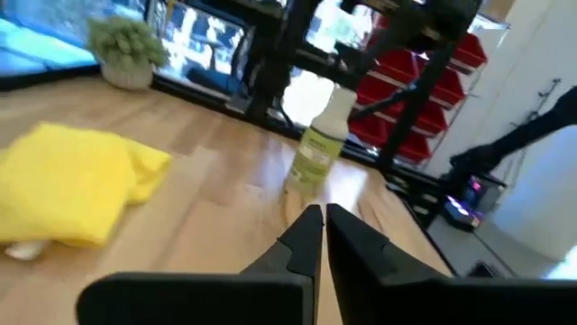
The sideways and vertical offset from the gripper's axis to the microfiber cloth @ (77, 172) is 0.215 m left and 0.045 m down.
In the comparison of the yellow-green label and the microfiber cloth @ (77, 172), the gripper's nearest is the microfiber cloth.
